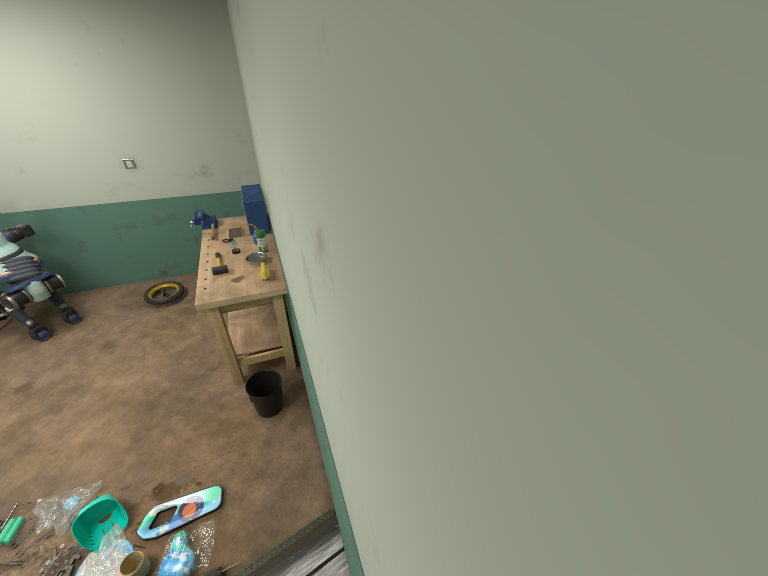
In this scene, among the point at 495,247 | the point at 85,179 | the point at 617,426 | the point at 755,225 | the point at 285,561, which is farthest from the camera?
the point at 85,179

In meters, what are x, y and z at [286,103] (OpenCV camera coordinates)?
(-0.180, -0.341, 0.609)

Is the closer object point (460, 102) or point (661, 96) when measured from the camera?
point (661, 96)

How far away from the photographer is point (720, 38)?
0.062 metres

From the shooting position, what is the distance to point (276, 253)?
8.458 feet

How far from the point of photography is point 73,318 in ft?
10.033

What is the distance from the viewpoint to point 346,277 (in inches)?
16.25

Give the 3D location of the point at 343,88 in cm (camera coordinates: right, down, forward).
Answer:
(-3.4, -16.8, 27.8)

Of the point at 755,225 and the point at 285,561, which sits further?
the point at 285,561

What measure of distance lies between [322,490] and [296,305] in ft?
3.927

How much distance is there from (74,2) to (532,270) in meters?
3.825

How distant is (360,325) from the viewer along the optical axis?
391 mm

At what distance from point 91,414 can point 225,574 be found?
1.554 metres

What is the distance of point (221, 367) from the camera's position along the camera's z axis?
272.6 cm

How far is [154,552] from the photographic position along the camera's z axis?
5.678ft

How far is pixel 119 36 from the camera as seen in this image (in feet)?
8.402

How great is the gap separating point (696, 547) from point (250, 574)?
2.214 m

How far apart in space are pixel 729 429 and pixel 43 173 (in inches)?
166.25

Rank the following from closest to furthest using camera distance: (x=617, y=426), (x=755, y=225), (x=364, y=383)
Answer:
(x=755, y=225) → (x=617, y=426) → (x=364, y=383)

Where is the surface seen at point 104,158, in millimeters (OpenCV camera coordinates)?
(-2492, -1154, 2942)

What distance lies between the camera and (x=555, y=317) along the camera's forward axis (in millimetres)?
112

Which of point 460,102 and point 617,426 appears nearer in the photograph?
point 617,426

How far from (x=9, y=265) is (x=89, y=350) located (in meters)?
0.853
